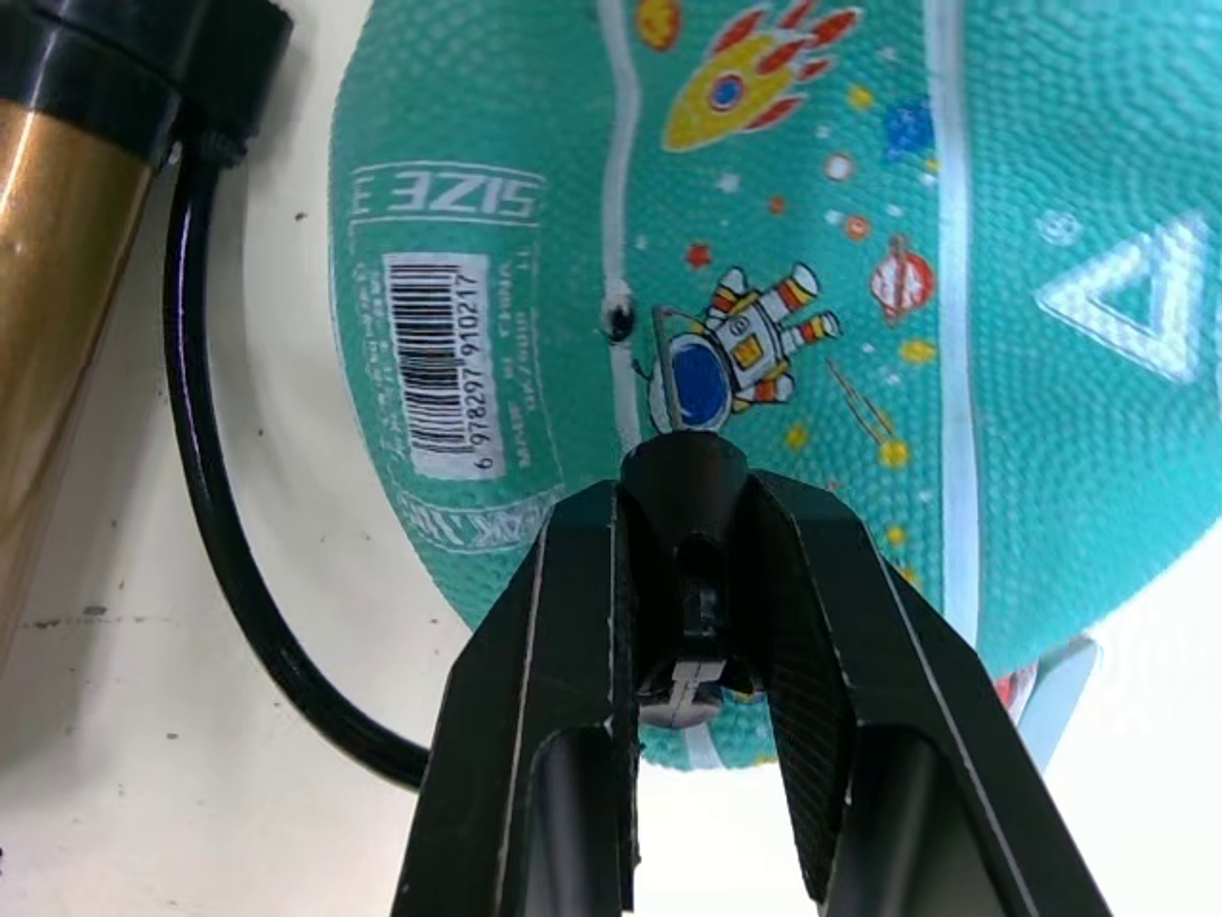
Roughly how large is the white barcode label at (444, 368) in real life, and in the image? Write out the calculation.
Real size ≈ 3.3 cm
Endpoints: (435, 252), (453, 478)
Size in pixels = √((453 − 435)² + (478 − 252)²) = 227 px
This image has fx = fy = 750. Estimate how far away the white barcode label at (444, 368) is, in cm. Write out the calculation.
Distance from the camera = focal length × real size / size in pixels = 750 × 3.3 / 227 = 10.9 cm
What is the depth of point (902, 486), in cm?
11.4
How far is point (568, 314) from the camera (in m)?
0.112
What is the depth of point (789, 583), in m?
0.076
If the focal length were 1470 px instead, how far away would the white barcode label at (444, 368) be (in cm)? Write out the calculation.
Distance from the camera = focal length × real size / size in pixels = 1470 × 3.3 / 227 = 21.4 cm
